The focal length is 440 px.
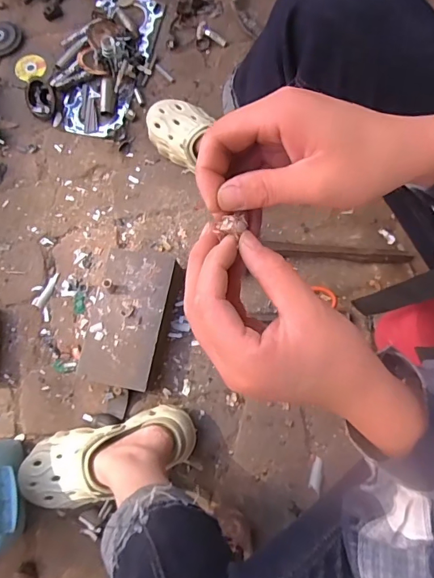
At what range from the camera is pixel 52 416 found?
76.5cm

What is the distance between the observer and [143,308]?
2.397 feet

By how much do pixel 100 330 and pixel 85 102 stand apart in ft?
1.490

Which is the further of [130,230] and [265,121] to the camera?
[130,230]

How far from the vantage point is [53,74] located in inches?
33.26

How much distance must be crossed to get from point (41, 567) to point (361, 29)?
0.846 meters

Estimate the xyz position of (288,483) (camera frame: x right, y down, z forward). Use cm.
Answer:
(11.6, 31.1, 72.9)

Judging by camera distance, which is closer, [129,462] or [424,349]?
[424,349]

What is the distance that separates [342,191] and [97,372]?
0.578 metres

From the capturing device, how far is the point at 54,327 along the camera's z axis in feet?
2.599

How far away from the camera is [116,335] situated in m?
0.727

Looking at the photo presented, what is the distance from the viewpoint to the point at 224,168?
0.813 ft

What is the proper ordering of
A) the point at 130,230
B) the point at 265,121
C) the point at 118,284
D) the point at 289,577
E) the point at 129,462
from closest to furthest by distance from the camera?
the point at 265,121 < the point at 289,577 < the point at 129,462 < the point at 118,284 < the point at 130,230

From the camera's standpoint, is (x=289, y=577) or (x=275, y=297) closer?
(x=275, y=297)

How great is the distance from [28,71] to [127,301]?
20.52 inches

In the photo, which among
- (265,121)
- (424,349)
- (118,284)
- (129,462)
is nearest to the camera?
(265,121)

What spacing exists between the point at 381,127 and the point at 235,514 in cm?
61.3

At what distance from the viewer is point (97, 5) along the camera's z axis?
867 mm

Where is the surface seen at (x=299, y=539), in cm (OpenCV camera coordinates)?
(6.6, 19.8, 36.3)

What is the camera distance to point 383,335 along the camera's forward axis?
637mm

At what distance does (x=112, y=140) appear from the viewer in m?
0.837

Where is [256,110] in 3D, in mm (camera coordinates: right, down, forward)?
(21, -97, 230)

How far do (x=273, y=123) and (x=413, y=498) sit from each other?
252 millimetres
